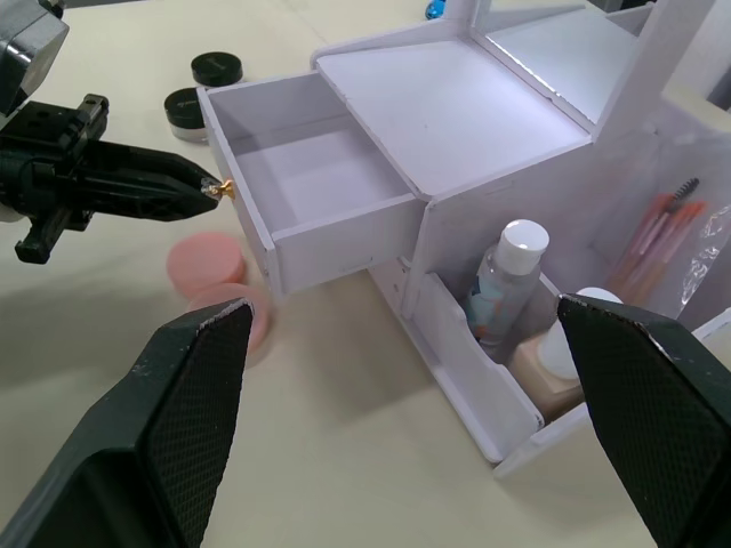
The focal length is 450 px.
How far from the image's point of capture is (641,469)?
0.073 metres

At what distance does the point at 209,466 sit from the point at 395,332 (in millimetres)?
248

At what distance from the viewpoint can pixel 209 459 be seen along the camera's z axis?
2.93 inches

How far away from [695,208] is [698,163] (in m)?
0.036

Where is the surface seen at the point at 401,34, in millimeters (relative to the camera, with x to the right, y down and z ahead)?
(26, -170, 326)

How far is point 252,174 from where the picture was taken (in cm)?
29.4

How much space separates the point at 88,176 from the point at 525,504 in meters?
0.299

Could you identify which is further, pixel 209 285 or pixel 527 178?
pixel 209 285

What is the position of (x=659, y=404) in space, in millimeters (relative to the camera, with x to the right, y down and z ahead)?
(45, 21, 69)

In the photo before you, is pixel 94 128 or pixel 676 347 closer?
pixel 676 347

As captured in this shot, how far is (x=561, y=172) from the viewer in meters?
0.257

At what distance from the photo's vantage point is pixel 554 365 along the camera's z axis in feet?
0.710

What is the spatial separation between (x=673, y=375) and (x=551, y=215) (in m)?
0.236

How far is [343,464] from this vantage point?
0.852ft

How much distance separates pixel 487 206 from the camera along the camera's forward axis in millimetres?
245

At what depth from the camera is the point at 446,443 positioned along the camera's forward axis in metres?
0.272

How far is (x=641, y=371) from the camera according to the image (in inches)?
2.87

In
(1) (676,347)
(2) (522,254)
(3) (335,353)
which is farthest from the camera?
(3) (335,353)

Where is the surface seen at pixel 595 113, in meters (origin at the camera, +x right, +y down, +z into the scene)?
(0.136, -0.092, 0.265)

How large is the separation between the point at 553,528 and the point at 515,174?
7.74 inches

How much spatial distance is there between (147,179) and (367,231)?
0.120m

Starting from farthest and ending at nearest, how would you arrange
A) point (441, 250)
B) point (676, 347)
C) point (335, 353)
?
point (335, 353) > point (441, 250) > point (676, 347)
